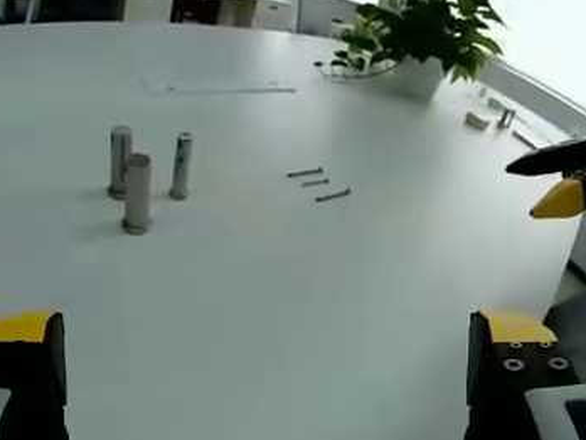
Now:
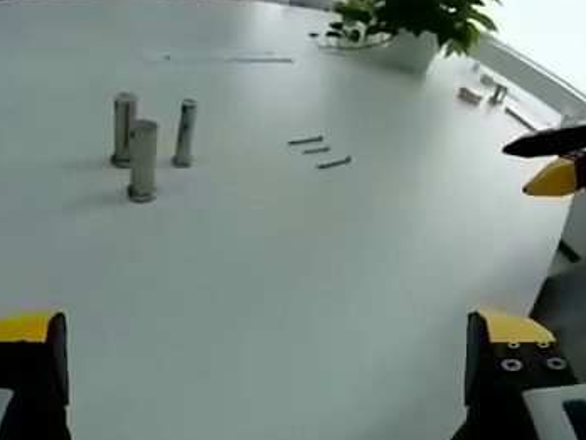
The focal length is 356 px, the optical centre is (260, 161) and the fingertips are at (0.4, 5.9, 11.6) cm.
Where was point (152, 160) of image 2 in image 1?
[146, 194]
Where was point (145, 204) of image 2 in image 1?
[140, 236]
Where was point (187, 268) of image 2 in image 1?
[179, 301]
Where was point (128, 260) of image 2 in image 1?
[122, 290]
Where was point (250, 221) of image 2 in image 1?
[244, 255]
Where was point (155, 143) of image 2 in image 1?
[148, 177]
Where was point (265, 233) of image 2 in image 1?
[259, 267]
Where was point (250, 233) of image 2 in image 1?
[243, 267]
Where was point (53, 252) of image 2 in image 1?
[49, 277]
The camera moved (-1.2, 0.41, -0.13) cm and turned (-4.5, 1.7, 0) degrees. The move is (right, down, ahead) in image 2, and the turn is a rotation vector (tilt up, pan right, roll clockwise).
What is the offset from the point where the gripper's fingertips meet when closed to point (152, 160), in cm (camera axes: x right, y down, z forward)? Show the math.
Same point in image 1: (146, 194)
Lens distortion: small
Corrected for the turn = (146, 194) rotated by (4.5, -1.7, 0) degrees = (135, 166)
Shift in x = 135 - 152 = -17 px
Pixels from centre = 135 - 260 = -125 px
Depth = (focal length * move right - pixels from centre * move ahead) / shift = (356 * (-1.2) - (-125) * (-0.13)) / (-17) = (-427.2 - 16.25) / (-17) = -443.45 / (-17) = 26.1 cm
Right of the camera ≈ -8.2 cm
Down from the camera ≈ 0.0 cm
Offset = (right, down, depth) - fingertips = (-8.2, 0.0, 26.1) - (0.4, 5.9, 11.6) = (-8.6, -5.9, 14.5) cm
Between the fingers? no
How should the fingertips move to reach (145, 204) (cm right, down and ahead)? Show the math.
Same point in image 1: (140, 236)
Lens distortion: too large to triangulate
Estimated depth ≈ 27.5 cm
Right of the camera ≈ -9.2 cm
Down from the camera ≈ 3.5 cm
Offset = (right, down, depth) - fingertips = (-9.2, 3.5, 27.5) - (0.4, 5.9, 11.6) = (-9.6, -2.4, 15.9) cm
Between the fingers? no
